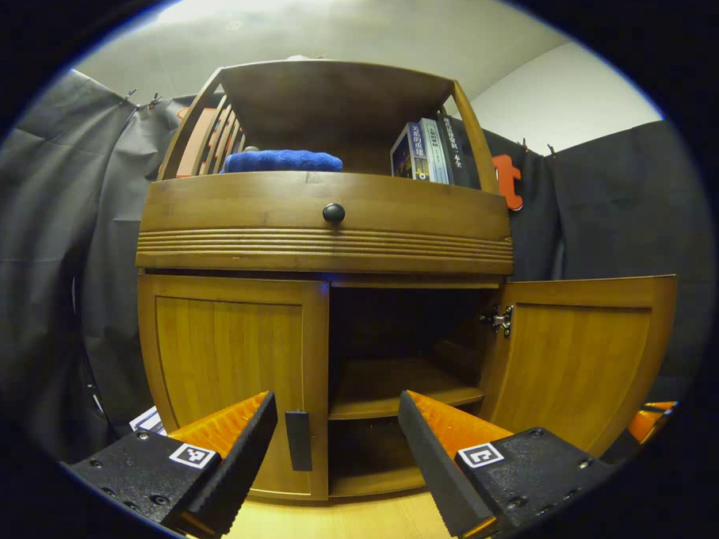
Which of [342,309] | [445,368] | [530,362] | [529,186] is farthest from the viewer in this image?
[529,186]

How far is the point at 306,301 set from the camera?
11.15 inches

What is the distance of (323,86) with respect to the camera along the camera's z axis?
1.556ft

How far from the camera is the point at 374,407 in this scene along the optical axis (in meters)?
0.308

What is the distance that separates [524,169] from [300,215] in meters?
0.985

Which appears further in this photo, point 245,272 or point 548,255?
point 548,255

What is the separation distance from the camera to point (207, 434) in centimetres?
7.5

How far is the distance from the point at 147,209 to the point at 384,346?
59.6 cm

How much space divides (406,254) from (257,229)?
0.578ft

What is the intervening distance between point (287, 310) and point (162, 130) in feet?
2.870

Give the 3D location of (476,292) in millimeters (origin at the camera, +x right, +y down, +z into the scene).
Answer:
(199, 43, 395)

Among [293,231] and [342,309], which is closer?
[293,231]

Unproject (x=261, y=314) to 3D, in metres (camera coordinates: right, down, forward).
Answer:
(-0.115, 0.059, 0.276)

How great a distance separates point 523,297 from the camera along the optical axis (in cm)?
27.7

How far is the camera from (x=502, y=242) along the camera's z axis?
1.041 feet

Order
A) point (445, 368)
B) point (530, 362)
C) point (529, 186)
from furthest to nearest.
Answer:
1. point (529, 186)
2. point (445, 368)
3. point (530, 362)

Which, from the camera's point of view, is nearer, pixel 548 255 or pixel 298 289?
pixel 298 289

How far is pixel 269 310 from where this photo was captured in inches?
10.93

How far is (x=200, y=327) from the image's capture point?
0.261 meters

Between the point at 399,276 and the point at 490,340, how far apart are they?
0.651 ft

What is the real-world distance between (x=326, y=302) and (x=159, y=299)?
8.76 inches

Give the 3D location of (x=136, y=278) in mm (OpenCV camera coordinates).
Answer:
(-581, 22, 474)

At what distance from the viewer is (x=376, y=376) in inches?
17.51
